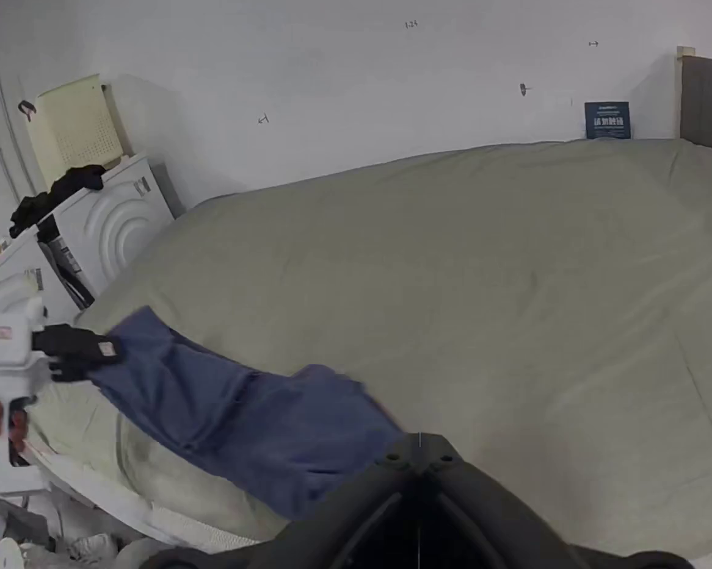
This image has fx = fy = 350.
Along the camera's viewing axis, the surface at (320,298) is 58.2 cm out.
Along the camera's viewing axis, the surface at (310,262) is 69.4 cm out.
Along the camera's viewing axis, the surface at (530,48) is 86.5 cm out.
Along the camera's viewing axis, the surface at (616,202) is 54.4 cm out.
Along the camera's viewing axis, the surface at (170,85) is 126.3 cm out.
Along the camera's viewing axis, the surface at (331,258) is 67.9 cm out.
